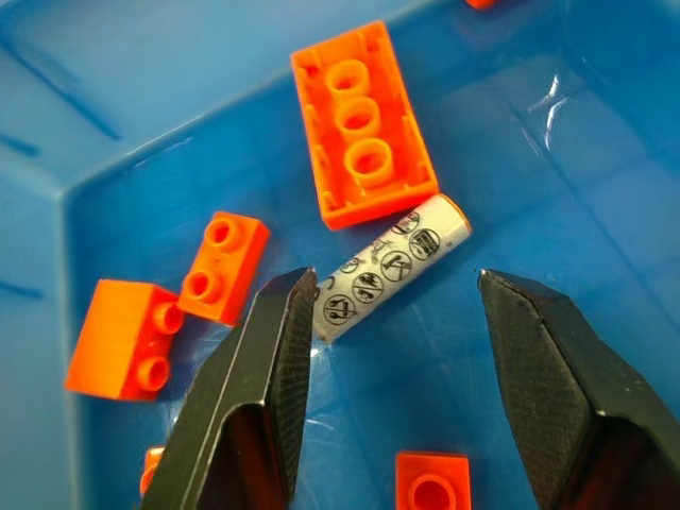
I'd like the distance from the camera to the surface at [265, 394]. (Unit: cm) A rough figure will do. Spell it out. Six centimetres.
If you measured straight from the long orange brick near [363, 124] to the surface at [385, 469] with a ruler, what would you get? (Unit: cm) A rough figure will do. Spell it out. Ten centimetres.
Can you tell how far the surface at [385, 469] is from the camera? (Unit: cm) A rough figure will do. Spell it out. Eleven centimetres.
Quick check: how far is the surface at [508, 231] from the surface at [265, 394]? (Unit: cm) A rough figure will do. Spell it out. Nine centimetres.
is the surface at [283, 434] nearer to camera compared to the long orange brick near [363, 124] Yes.
